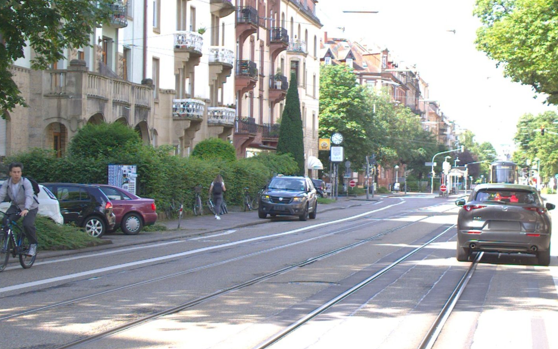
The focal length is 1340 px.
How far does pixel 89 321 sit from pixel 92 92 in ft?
119

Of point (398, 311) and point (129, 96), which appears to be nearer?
point (398, 311)

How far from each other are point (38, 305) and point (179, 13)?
53.9m

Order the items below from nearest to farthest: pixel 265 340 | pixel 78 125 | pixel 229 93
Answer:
pixel 265 340, pixel 78 125, pixel 229 93

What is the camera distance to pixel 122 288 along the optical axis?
18.4m

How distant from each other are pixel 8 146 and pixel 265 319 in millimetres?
34383

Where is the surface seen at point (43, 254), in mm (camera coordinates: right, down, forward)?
(-4034, 1360, 22838)

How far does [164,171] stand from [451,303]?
27850 mm

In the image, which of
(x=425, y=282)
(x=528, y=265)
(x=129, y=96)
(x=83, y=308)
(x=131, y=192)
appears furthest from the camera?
(x=129, y=96)

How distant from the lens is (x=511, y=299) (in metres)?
17.7

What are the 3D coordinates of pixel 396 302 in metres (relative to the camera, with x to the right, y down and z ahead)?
(1.47, 1.59, 16.78)

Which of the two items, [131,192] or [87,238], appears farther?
[131,192]

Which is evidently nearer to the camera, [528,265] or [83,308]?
[83,308]

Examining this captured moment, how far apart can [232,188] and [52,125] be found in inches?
288

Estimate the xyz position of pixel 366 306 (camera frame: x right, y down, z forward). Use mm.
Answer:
(1058, 1591, 16247)

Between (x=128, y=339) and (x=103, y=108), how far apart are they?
3865 centimetres

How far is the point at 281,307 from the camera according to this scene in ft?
52.0

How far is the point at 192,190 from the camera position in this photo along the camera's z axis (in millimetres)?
46871

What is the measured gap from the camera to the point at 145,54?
63.0m

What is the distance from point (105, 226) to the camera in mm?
34101

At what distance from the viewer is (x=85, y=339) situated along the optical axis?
12.4 meters

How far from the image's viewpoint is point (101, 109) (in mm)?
50473

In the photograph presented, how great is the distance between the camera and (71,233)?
28682 millimetres
